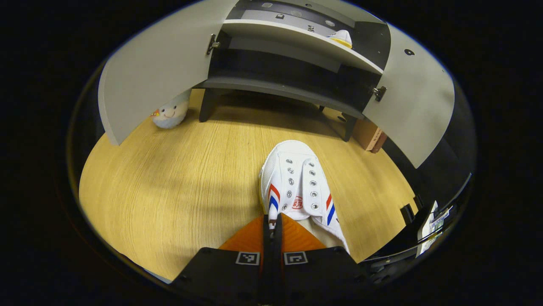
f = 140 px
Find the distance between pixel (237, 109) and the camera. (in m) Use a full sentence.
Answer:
Pixel (237, 109) lies at roughly 0.383 metres from the camera.
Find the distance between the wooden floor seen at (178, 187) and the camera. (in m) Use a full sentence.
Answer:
The wooden floor seen at (178, 187) lies at roughly 0.168 metres from the camera.
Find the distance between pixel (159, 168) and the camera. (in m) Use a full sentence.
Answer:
Pixel (159, 168) lies at roughly 0.178 metres from the camera.
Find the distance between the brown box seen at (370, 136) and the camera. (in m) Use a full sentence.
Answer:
The brown box seen at (370, 136) lies at roughly 0.393 metres from the camera.
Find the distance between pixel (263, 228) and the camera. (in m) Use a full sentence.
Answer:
Pixel (263, 228) lies at roughly 0.102 metres from the camera.
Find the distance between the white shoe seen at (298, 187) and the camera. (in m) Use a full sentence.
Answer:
The white shoe seen at (298, 187) lies at roughly 0.160 metres from the camera.
